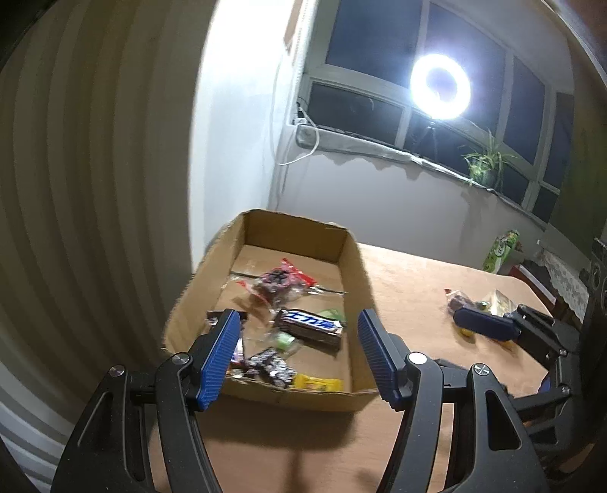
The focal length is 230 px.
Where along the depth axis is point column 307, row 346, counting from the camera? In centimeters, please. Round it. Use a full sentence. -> From where the picture was taken, point column 307, row 346 is about 22 centimeters away.
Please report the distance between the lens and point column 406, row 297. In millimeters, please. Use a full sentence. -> Looking through the camera, point column 406, row 297 is about 334 millimeters away.
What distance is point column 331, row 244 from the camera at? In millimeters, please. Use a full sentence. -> The camera is separated from point column 331, row 244 by 360 millimeters.
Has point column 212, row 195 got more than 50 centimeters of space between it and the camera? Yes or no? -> No
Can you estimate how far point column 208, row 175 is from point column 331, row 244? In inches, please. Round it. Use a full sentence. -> Measured point to point, point column 331, row 244 and point column 208, row 175 are 8 inches apart.
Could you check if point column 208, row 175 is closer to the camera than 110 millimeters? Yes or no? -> No
